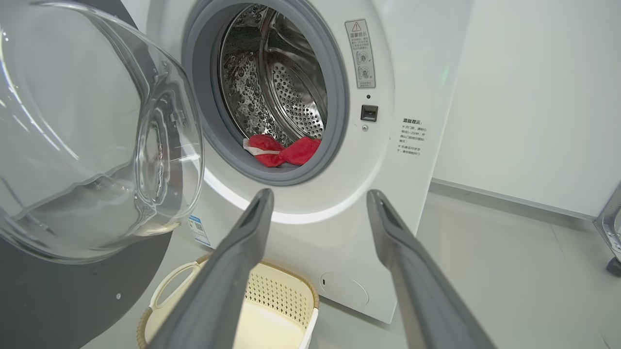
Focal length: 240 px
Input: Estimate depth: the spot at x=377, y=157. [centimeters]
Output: 32.6 cm
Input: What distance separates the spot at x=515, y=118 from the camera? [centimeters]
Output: 66.6 cm
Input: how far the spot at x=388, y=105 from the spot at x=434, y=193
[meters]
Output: 0.754 m
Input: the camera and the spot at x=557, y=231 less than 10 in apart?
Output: no
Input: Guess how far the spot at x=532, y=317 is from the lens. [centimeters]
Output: 50.4 cm
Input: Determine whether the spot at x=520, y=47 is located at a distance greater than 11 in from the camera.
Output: yes
